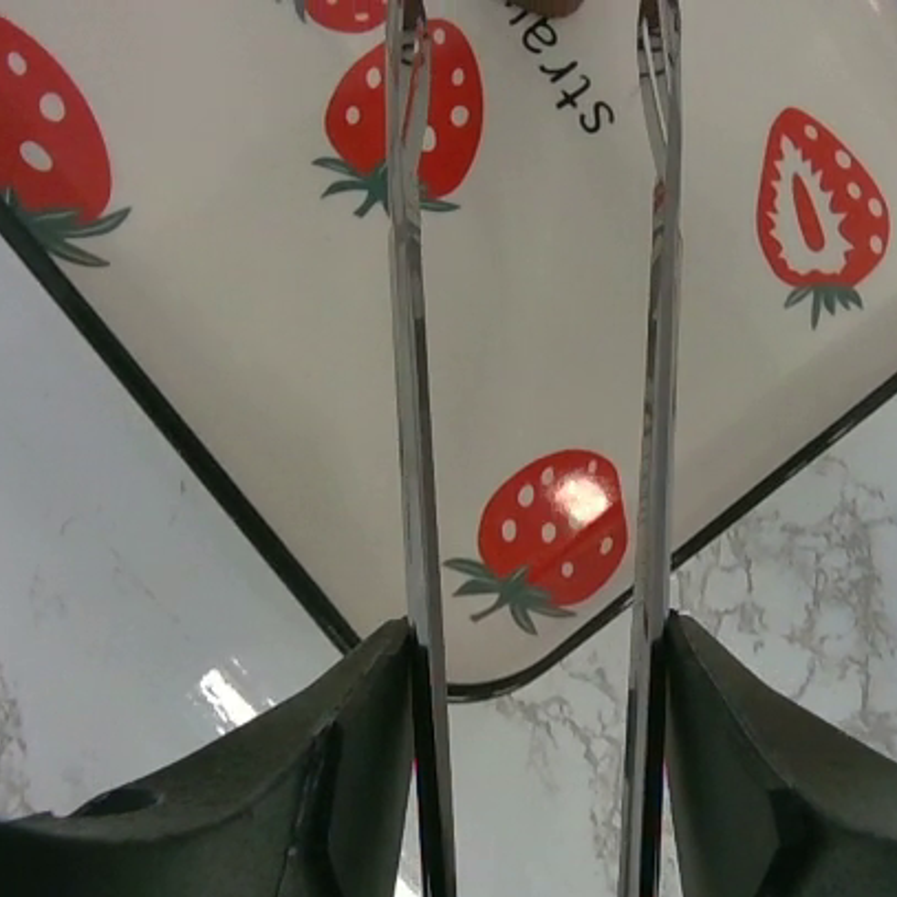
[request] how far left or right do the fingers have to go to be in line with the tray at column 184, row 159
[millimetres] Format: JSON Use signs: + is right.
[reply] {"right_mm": -105}
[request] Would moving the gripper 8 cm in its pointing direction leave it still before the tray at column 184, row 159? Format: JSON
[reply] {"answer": true}
